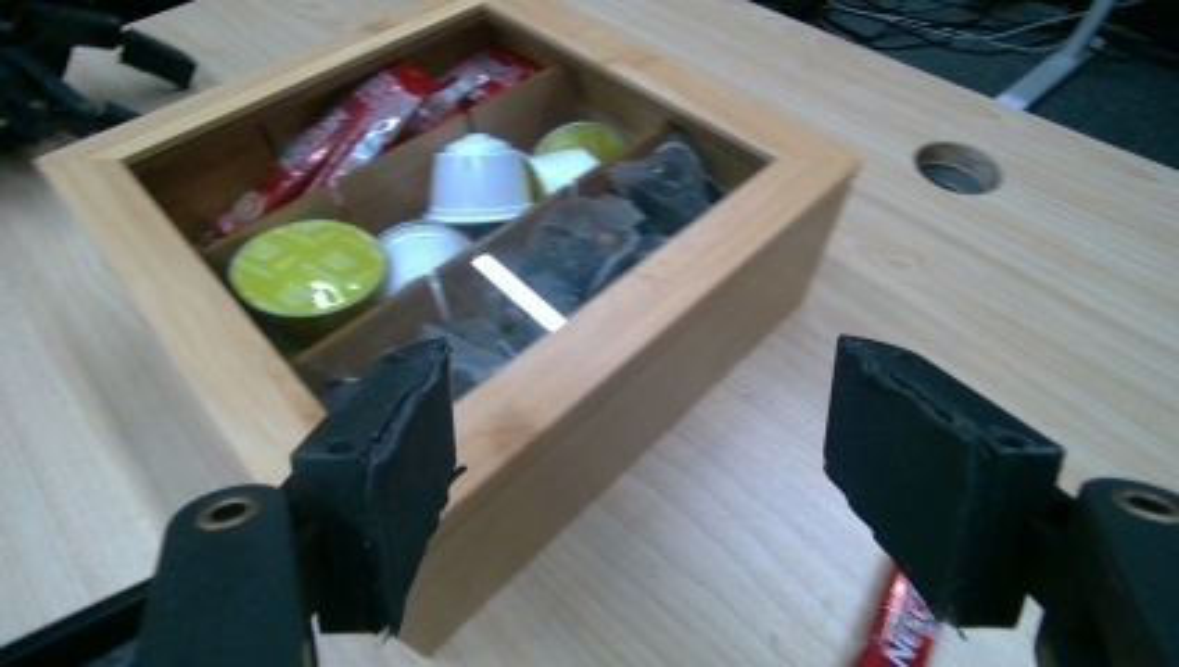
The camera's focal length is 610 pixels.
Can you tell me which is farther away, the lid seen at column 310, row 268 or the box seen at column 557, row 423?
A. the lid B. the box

A. the lid

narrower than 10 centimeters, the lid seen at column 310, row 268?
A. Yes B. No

A. Yes

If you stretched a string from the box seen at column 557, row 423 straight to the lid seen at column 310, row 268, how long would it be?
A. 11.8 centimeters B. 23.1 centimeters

A. 11.8 centimeters

